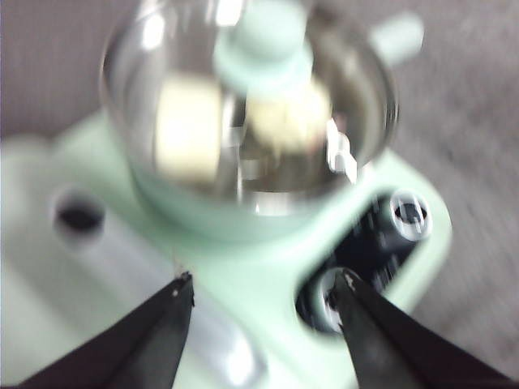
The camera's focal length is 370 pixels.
the move, not forward, that aims the claw at the smooth bun at [188, 125]? No need to be exact. -> Approximately 4 centimetres left and 3 centimetres up.
How far forward until the jaws are level with the smooth bun at [188, 125]? No need to be exact. -> 11 centimetres from the fingertips.
